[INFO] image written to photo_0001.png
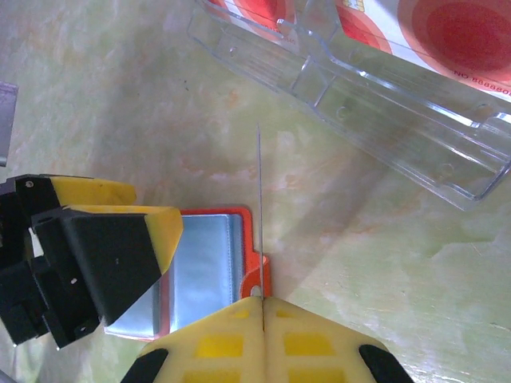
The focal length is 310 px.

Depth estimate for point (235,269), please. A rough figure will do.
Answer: 21cm
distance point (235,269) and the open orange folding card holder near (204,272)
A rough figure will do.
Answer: 3cm
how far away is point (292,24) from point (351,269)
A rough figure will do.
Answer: 13cm
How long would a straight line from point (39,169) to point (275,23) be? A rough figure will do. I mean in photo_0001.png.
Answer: 39cm
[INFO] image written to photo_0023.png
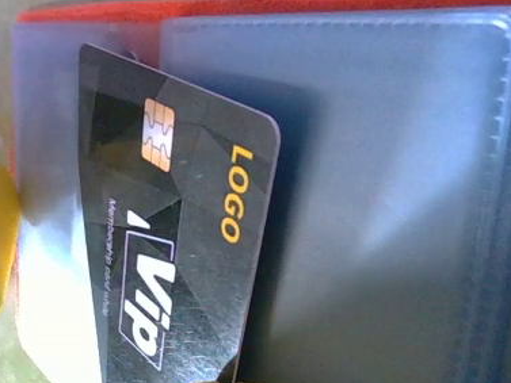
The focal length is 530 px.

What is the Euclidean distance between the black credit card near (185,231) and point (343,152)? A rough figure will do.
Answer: 3cm
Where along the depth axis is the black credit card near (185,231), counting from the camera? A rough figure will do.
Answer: 9cm
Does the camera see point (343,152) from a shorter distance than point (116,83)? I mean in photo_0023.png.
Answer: yes
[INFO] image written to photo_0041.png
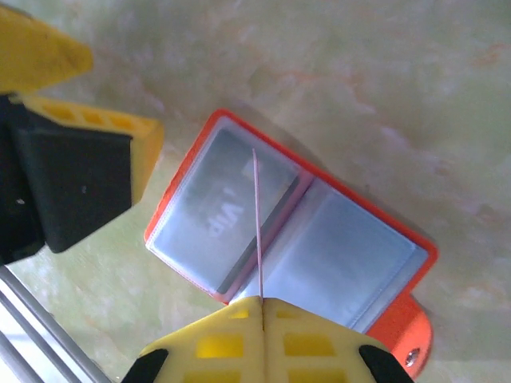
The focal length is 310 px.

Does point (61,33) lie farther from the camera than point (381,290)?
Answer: yes
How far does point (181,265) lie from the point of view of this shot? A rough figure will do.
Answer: 20cm
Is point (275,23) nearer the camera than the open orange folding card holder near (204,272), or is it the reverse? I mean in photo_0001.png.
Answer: point (275,23)
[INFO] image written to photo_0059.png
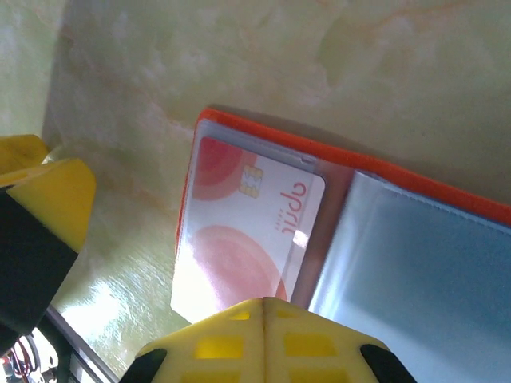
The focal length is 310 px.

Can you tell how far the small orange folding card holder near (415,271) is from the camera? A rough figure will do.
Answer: 9cm
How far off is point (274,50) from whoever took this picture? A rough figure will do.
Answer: 11cm
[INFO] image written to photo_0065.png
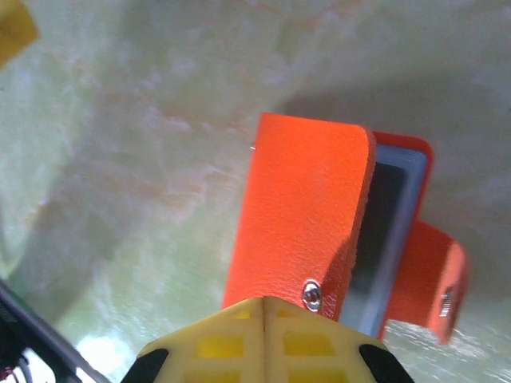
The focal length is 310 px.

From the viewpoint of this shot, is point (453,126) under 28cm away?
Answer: yes
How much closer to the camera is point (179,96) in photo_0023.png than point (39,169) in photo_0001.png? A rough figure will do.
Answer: 32cm
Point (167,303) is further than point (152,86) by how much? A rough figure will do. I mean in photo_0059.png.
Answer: 3cm
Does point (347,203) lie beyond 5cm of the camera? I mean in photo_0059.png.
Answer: yes
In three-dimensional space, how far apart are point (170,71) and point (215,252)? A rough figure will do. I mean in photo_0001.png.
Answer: 16cm
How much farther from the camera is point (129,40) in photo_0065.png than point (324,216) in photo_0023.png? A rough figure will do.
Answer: 11cm
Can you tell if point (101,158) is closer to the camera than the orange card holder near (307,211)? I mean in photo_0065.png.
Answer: no
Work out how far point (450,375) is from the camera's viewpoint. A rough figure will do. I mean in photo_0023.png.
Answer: 7cm
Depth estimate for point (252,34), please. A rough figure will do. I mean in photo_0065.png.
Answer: 15cm
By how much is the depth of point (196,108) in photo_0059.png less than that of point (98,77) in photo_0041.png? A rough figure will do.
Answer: 9cm
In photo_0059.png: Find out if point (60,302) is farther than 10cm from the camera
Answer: yes
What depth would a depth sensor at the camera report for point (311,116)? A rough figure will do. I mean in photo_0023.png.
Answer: 8cm
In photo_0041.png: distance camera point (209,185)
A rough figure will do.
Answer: 19cm
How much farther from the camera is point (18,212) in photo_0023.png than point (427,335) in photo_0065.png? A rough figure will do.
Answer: 3cm
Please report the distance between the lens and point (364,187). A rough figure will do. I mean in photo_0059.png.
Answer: 10cm
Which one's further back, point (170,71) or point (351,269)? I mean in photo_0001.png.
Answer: point (170,71)
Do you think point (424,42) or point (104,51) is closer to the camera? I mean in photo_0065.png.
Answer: point (424,42)
